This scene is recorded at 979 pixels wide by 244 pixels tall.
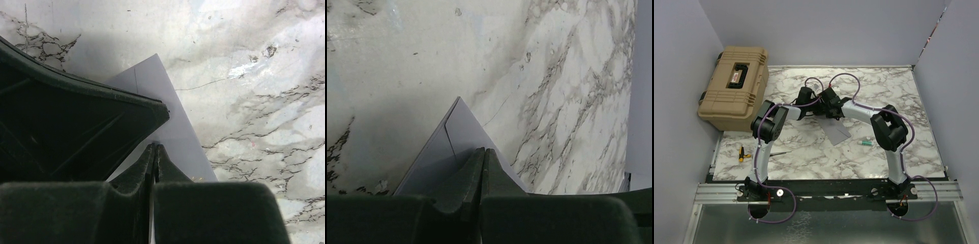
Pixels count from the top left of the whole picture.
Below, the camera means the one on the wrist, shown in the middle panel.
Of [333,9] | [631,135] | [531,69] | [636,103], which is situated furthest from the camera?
[631,135]

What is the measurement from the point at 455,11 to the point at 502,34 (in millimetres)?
41

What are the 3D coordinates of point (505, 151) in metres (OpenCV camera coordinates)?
(0.011, 0.021, 0.178)

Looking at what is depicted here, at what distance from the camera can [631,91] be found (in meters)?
0.598

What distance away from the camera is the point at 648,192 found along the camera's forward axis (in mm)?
115

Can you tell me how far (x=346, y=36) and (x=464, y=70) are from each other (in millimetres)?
60

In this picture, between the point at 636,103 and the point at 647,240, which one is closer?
the point at 647,240

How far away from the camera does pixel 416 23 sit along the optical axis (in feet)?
0.357

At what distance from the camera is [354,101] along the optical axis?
0.093m

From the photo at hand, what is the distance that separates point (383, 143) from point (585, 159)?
30.2 cm

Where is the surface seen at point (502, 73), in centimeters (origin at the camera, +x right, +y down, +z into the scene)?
(0.8, -3.2, 16.3)

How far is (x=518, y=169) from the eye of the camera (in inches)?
7.77

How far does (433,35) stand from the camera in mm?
117

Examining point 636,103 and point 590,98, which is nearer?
point 590,98

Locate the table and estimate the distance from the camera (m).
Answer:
(385,41), 0.099 m

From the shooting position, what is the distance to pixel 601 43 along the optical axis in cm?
33.5

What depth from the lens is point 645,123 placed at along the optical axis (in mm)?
612

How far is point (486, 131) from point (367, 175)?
2.99 inches
